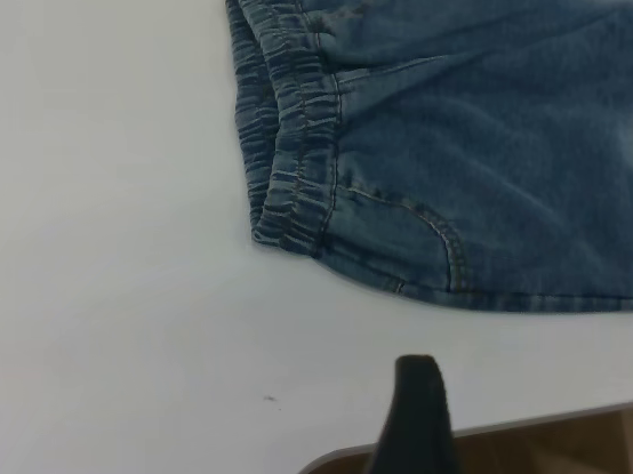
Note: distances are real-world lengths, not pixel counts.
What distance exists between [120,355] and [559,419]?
260 mm

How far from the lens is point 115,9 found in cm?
55.9

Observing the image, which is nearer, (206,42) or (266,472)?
(266,472)

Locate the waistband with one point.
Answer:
(289,135)

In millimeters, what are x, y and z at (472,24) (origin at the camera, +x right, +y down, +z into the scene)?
(112, -153, 503)

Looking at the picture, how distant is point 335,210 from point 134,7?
0.822 ft

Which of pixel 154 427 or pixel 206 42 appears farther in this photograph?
pixel 206 42

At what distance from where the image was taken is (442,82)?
485mm

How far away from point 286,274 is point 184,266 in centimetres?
6.6

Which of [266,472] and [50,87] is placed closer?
[266,472]

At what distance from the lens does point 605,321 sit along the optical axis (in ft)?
1.415

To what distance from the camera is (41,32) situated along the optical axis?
0.547 m

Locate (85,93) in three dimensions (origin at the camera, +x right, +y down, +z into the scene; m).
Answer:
(-0.168, -0.105, 0.523)

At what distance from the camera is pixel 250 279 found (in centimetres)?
45.0

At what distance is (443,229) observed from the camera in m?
0.446

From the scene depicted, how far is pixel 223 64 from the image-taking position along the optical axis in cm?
53.7

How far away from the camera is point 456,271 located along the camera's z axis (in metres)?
0.437

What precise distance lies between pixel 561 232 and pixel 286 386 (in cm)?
20.3
